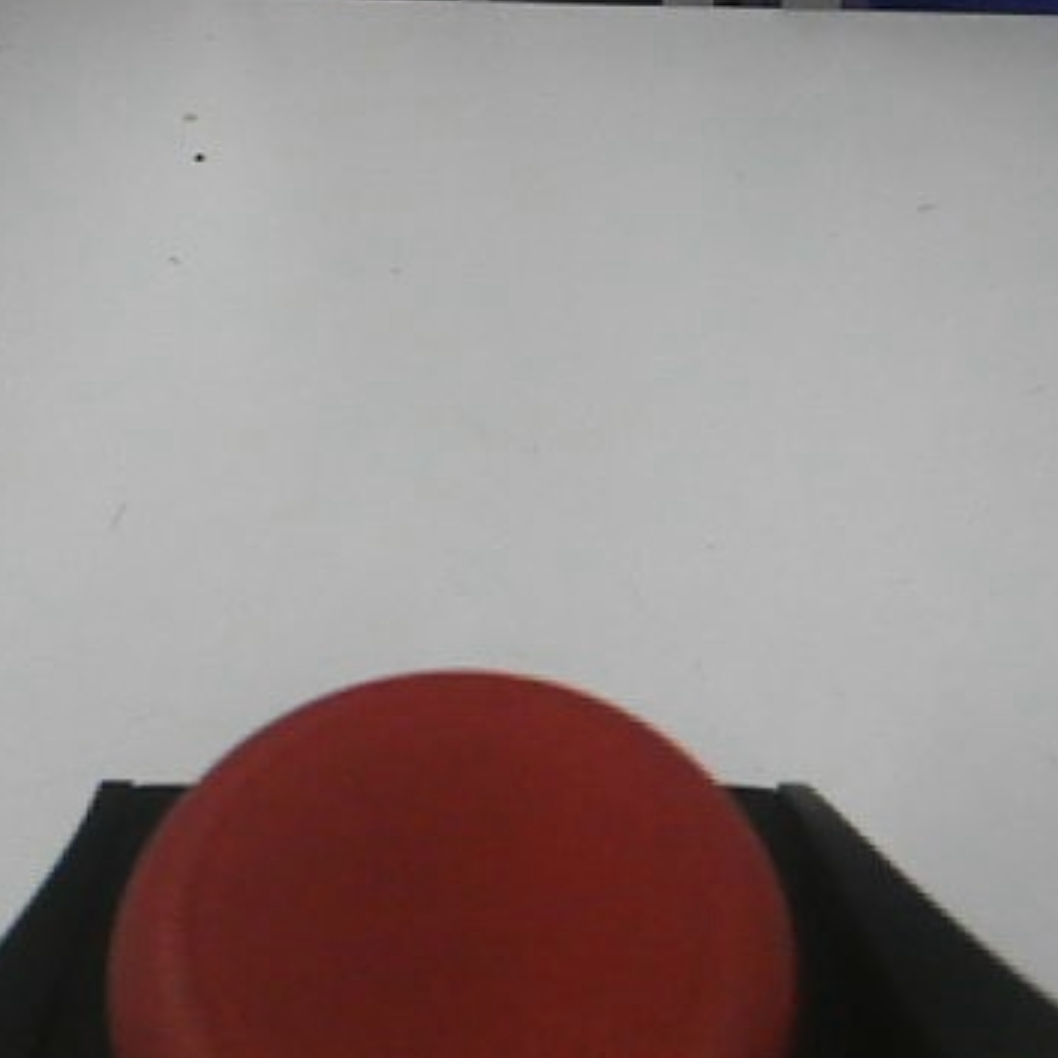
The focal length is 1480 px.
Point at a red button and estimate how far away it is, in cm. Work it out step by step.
Pixel: (451, 954)
Endpoints: (109, 969), (792, 969)
Apparent size = 792 - 109 = 683 px
True size ~ 3.7 cm
Distance = focal length * true size / apparent size = 1480 * 3.7 / 683 = 8.0 cm
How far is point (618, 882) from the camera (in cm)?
8.5
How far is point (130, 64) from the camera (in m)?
0.30
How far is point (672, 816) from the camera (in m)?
0.09
